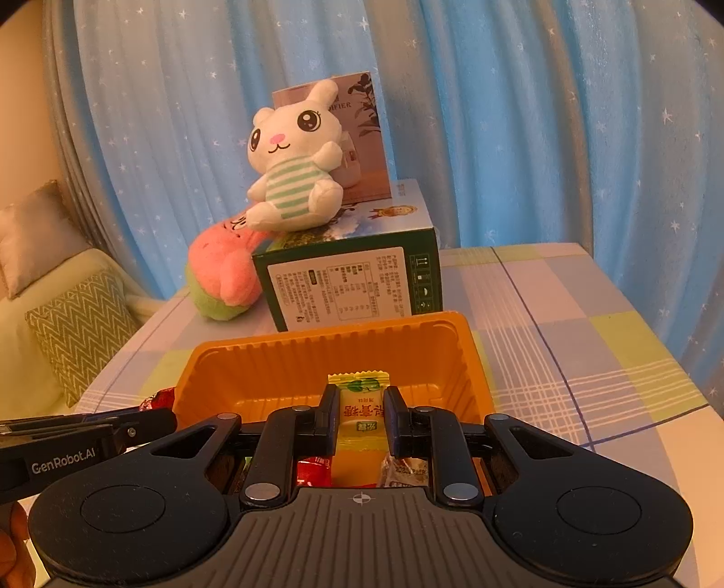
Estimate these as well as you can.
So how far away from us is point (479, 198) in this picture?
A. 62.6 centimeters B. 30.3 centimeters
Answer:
A
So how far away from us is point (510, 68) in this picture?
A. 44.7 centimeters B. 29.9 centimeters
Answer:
A
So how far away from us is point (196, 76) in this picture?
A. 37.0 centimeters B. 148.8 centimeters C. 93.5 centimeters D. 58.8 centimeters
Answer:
D
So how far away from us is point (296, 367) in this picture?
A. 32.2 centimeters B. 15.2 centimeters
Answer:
A
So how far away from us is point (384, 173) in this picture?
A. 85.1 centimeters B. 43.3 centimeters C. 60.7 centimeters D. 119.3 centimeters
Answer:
B
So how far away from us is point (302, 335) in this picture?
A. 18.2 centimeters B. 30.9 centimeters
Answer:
B
